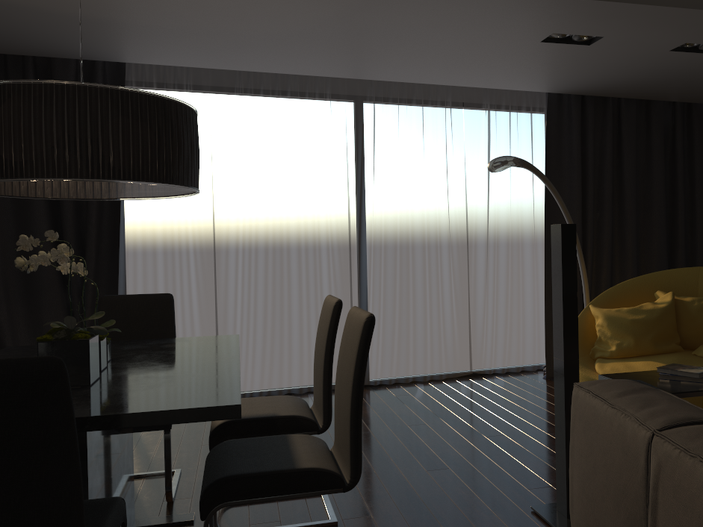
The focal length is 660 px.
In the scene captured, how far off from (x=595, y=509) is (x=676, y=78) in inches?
163

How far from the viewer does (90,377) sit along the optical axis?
7.21 ft

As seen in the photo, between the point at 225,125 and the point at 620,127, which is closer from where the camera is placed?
the point at 225,125

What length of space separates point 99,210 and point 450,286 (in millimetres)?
2874

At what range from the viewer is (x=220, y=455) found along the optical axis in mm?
2318

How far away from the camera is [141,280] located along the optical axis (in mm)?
5180

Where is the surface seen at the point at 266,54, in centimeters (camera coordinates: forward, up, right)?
(447, 140, -56)

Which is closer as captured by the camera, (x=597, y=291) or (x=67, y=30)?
(x=67, y=30)

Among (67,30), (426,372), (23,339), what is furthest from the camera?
(426,372)

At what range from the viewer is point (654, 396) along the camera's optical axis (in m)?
2.07

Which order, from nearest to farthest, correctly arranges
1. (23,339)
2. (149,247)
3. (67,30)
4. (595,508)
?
(595,508)
(67,30)
(23,339)
(149,247)

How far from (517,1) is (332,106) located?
2326 millimetres

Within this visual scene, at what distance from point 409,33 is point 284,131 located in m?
1.75

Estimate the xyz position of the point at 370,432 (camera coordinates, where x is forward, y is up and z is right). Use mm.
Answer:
(4252, -1088, 127)

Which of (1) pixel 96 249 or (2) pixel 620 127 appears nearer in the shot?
(1) pixel 96 249

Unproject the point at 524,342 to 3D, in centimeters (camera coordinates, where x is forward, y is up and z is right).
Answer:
(606, -75, 162)

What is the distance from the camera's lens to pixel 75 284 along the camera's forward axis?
489cm

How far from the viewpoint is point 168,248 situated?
522 centimetres

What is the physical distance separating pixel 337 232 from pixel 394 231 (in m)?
0.50

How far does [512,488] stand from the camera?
10.3ft

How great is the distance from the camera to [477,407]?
4790mm

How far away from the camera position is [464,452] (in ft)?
12.3

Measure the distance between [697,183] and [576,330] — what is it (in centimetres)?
421
